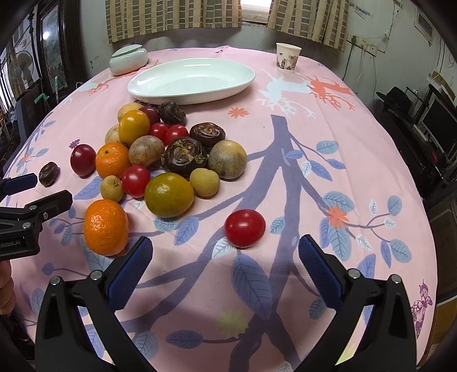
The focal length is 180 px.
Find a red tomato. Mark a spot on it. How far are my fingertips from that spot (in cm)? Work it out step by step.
Where the fingertips would meet: pixel (227, 235), depth ≈ 12.9 cm
Red tomato: pixel (245, 226), depth ≈ 12.5 cm
Forward = object depth − fingertip depth = 12.5 − 12.9 = -0.4 cm
Right of the fingertips ≈ 1.3 cm
Down from the fingertips ≈ -0.8 cm
Straight-line distance = √(forward² + right² + down²) = √((-0.4)² + 1.3² + (-0.8)²) = 1.6 cm
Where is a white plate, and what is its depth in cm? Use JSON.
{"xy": [192, 80], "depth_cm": 32.5}
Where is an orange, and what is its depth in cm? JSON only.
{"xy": [105, 220], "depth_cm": 10.7}
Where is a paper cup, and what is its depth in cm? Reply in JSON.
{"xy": [288, 53], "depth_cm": 35.0}
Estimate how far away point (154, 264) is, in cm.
12.6
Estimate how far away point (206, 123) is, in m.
0.205
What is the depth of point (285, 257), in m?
0.133
